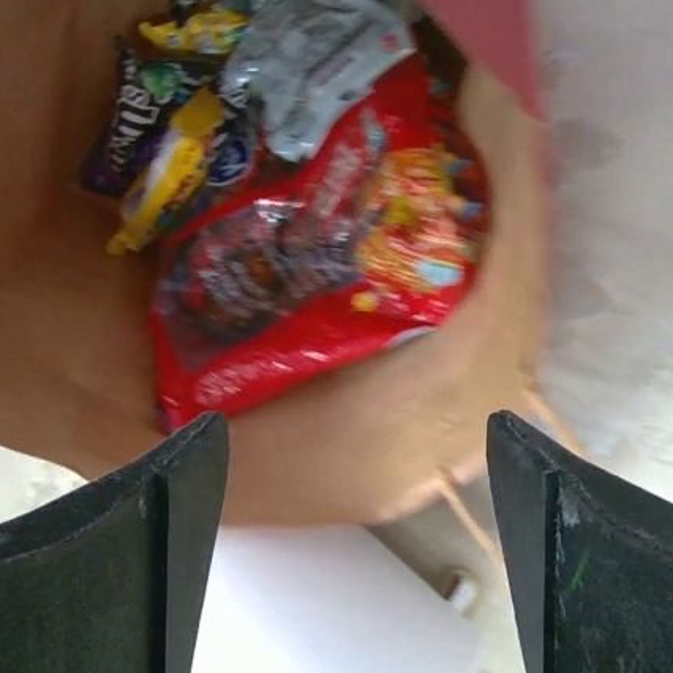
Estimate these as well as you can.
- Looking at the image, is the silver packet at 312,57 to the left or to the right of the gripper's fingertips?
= left
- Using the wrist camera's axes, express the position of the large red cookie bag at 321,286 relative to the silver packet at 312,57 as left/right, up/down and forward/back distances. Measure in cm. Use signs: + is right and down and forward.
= 0.4, 11.6, 1.5
